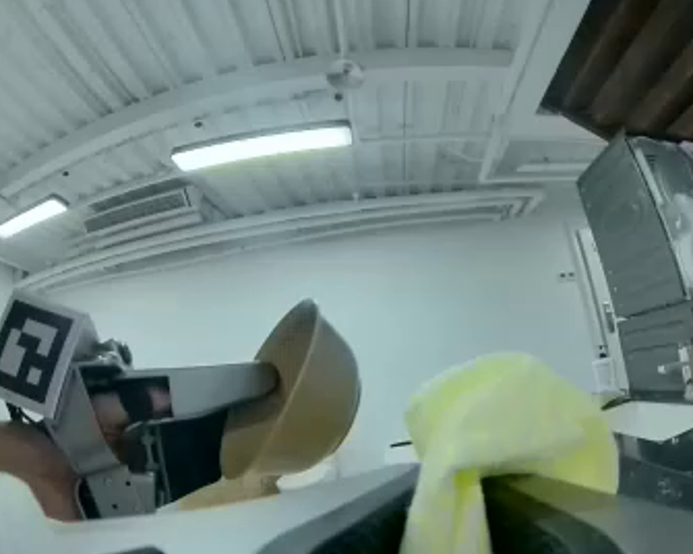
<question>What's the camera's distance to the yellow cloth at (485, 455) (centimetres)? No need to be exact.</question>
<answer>7cm</answer>
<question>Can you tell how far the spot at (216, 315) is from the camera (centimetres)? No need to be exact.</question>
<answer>314cm</answer>
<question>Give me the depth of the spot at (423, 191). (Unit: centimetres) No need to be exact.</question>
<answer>306cm</answer>
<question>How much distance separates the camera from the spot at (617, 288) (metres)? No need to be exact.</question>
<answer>1.15m</answer>
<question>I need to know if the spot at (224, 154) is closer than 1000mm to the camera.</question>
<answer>no</answer>
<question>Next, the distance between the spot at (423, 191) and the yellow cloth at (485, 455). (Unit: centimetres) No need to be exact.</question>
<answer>320cm</answer>
